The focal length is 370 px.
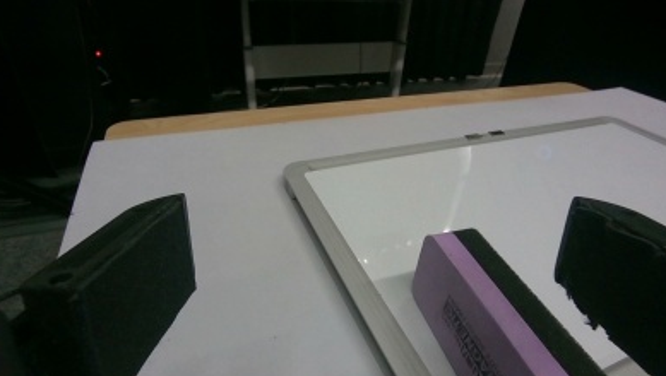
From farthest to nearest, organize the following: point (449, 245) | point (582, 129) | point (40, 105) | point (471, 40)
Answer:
point (471, 40), point (40, 105), point (582, 129), point (449, 245)

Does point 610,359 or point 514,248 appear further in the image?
point 514,248

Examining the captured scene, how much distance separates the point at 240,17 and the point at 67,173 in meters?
0.901

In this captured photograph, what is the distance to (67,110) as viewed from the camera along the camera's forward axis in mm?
1095

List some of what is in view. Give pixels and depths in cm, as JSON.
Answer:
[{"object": "eraser", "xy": [499, 323], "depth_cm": 14.8}]

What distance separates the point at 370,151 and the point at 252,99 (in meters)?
1.573

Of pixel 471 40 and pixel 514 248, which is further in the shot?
pixel 471 40

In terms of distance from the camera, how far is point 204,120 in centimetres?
49.4

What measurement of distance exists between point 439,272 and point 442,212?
0.115 metres

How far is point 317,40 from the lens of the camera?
1.831 metres

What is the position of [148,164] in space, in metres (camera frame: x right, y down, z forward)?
(-0.173, -0.022, 0.351)

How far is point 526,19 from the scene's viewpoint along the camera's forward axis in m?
1.277

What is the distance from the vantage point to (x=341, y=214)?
11.40 inches

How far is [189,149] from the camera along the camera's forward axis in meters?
0.380

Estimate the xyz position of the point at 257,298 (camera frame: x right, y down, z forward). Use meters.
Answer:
(-0.045, 0.067, 0.224)

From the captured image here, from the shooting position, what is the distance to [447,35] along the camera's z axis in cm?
237.2

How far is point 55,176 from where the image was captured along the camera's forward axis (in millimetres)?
1131

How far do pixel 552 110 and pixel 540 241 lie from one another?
13.05 inches
